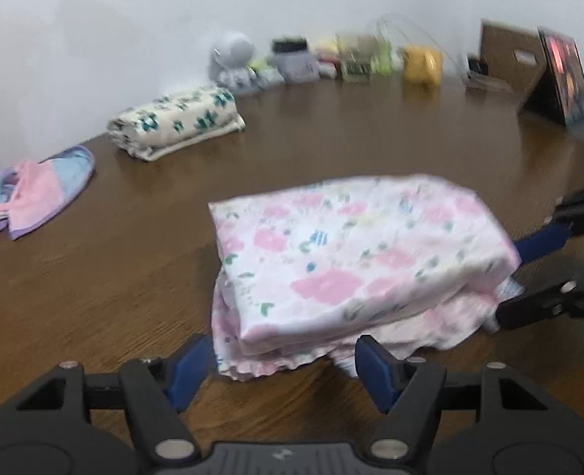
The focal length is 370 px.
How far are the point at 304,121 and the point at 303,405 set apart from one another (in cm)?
43.8

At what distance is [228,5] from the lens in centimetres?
65.3

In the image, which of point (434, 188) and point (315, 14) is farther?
point (315, 14)

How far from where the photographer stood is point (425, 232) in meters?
0.19

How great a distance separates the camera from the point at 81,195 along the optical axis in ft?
1.25

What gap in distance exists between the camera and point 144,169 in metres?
0.42

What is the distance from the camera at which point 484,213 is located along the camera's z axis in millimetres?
205

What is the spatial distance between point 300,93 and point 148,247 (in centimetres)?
50.2

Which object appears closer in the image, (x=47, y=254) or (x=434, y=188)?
(x=434, y=188)

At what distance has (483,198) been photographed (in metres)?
0.32

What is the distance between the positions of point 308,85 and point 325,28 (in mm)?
257

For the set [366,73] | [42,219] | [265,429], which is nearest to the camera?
[265,429]

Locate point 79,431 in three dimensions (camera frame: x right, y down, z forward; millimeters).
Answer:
(-42, 37, 55)

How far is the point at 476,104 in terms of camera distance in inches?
24.14

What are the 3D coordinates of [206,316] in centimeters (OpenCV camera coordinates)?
(-5.3, 4.9, 22.0)

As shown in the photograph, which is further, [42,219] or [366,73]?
[366,73]

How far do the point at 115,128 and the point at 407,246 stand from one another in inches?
17.60

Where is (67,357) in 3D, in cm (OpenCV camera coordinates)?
(-14.3, 7.5, 19.2)

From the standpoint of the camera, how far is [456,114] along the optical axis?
0.55 metres

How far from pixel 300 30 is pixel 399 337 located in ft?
2.77

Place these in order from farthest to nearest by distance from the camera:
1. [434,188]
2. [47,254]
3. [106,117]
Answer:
1. [106,117]
2. [47,254]
3. [434,188]

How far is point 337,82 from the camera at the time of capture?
0.75m

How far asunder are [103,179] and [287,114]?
0.30 metres
